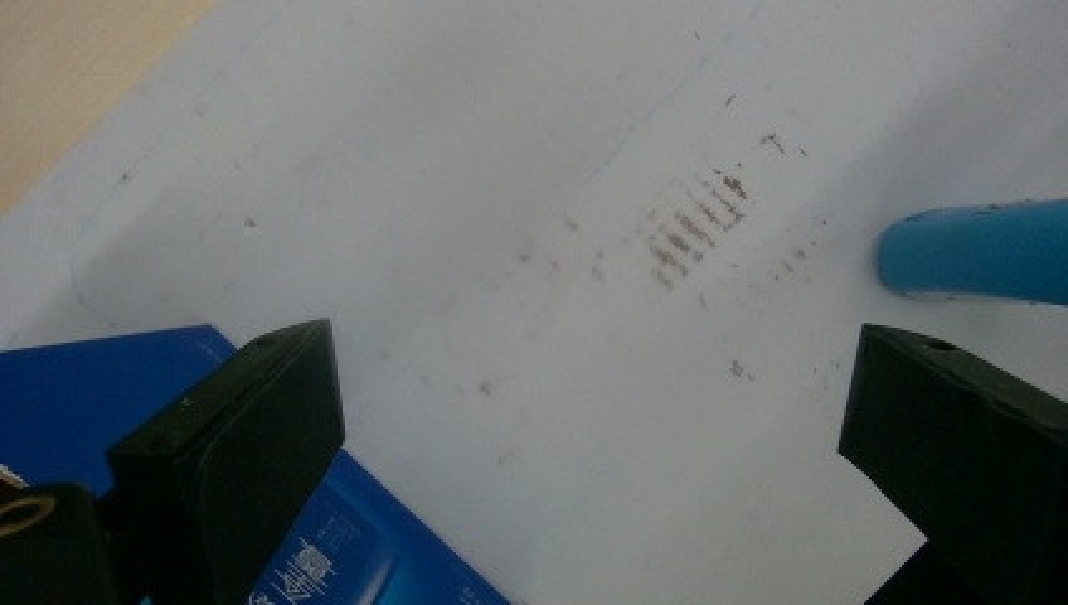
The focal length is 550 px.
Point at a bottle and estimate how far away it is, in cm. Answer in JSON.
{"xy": [976, 250], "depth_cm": 24.8}
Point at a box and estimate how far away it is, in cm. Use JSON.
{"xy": [152, 379], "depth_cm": 22.0}
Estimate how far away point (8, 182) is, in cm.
29.5
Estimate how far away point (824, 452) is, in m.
0.321
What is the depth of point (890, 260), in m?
0.305
